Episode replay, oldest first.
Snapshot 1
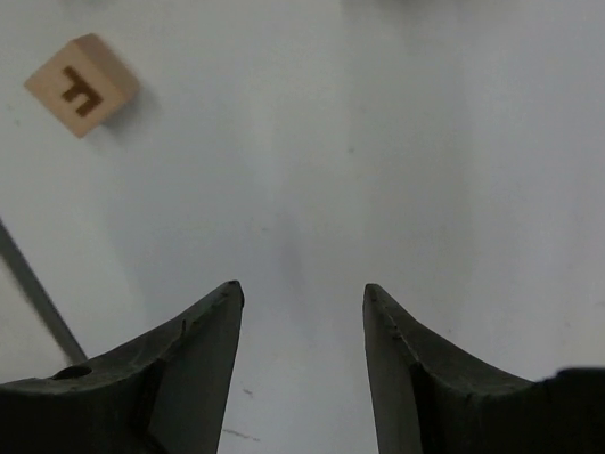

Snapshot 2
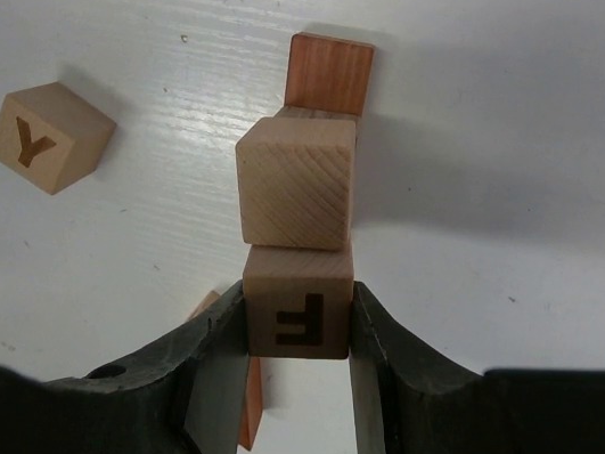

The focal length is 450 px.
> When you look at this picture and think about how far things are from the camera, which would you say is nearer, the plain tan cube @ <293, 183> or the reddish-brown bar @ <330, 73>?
plain tan cube
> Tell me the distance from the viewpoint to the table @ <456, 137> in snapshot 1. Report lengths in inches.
10.0
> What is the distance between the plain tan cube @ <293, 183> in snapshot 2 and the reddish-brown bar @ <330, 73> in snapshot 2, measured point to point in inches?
2.5
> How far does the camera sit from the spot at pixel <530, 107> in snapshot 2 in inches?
6.7
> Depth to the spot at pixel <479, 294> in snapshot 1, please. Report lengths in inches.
12.4
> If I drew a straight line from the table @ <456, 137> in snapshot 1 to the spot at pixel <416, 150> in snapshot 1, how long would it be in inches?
0.9
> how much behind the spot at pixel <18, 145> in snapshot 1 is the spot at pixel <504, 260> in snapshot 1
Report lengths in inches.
2.9
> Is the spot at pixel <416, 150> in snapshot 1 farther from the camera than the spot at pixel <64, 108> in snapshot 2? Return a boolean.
True
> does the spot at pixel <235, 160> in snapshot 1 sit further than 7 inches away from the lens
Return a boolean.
True
